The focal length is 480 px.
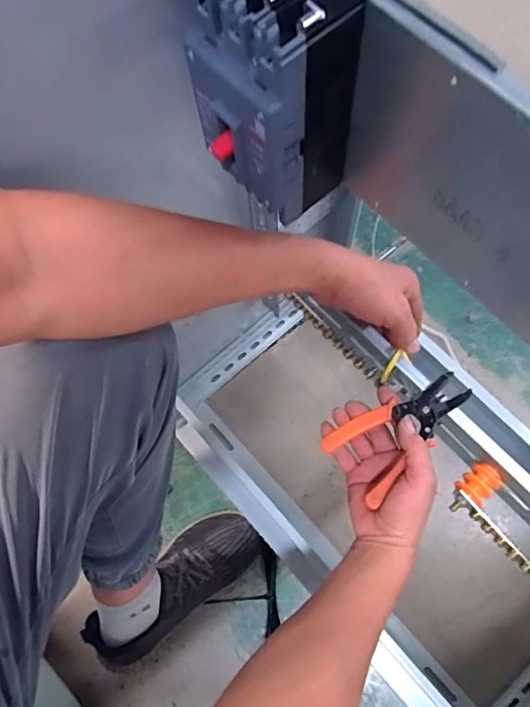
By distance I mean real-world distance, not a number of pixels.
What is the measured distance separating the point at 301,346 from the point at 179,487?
12.39 inches

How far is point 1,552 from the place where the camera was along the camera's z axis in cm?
35.9

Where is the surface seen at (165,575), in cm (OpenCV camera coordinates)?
(-13.4, 30.1, 62.2)

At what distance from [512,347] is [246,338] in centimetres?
45.7

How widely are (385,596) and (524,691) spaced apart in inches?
17.66

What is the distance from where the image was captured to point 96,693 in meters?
0.665

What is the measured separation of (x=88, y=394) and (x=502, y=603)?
66.9 centimetres

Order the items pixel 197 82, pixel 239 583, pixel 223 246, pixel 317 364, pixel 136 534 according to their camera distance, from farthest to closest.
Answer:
pixel 317 364 > pixel 239 583 > pixel 136 534 > pixel 223 246 > pixel 197 82

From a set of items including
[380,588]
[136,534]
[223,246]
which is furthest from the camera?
[136,534]

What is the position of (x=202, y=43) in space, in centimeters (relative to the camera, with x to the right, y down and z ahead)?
(-3.4, -16.8, 28.0)

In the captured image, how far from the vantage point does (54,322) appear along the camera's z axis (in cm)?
30.8

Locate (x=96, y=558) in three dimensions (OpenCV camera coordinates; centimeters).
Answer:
(-18.0, 21.9, 49.3)

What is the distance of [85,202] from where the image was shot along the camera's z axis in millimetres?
302

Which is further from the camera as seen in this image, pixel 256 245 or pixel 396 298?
pixel 396 298

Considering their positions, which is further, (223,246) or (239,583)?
(239,583)

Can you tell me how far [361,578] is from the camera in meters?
0.408

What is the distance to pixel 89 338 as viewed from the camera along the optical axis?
13.08 inches

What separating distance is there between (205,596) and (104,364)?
0.457 metres

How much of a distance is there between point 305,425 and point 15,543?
51.0 cm

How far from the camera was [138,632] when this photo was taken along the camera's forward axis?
23.15 inches

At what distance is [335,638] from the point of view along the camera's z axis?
35.6 centimetres

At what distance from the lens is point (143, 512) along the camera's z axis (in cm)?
46.6

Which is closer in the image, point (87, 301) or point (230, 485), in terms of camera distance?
point (87, 301)
